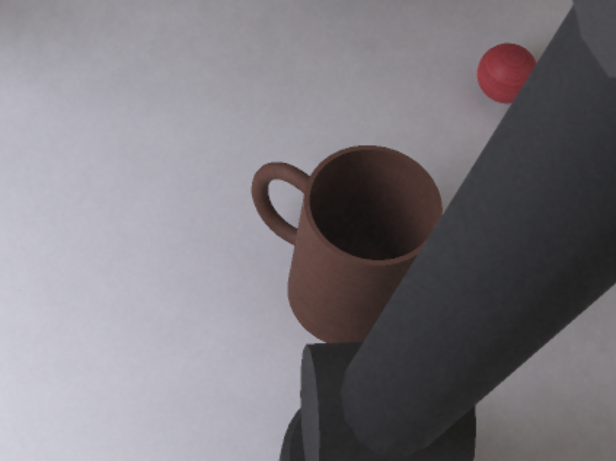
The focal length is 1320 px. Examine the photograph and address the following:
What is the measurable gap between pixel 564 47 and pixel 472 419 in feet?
1.194

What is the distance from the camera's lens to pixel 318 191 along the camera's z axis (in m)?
0.740

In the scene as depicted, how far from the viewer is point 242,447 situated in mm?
746

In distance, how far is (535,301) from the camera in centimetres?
37.7

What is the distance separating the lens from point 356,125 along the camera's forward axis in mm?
862

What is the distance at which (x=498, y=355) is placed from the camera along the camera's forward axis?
0.436 metres

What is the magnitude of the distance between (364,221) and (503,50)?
0.157 m

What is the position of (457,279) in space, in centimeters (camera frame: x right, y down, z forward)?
(4.5, 1.5, 40.0)

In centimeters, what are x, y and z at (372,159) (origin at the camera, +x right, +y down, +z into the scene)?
(3.6, -4.0, 73.6)

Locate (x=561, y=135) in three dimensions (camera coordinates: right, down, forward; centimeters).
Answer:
(5.7, -2.1, 29.8)

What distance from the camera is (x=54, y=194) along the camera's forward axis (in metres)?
0.814

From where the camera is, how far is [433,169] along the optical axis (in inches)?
33.51

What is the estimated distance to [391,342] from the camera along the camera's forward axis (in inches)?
19.59

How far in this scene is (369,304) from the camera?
0.733 m
